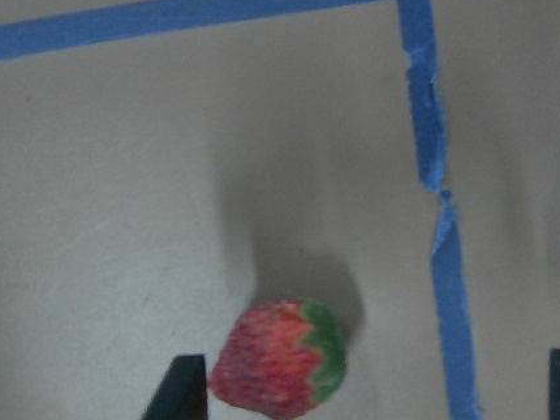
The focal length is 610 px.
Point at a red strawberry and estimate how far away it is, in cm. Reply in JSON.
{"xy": [281, 364], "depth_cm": 15.9}
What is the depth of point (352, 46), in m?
0.18
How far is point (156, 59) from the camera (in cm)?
17.9
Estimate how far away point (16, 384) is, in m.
0.19
